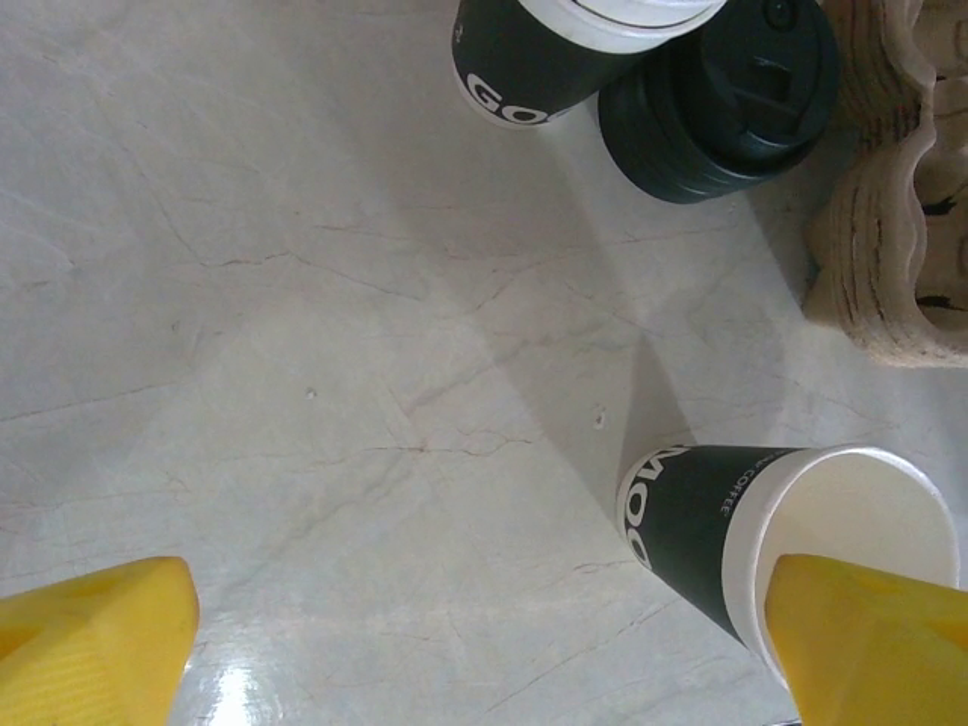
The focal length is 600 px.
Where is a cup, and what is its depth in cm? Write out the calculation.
Pixel: (711, 515)
Endpoints: (677, 591), (907, 462)
Size in the image = √((907 − 677)² + (591 − 462)²) = 264 px
True size ≈ 9.4 cm
Depth = focal length × true size / size in the image = 600 × 9.4 / 264 = 21.4 cm
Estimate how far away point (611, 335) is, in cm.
29.3
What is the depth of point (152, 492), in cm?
23.8
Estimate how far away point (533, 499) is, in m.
0.281
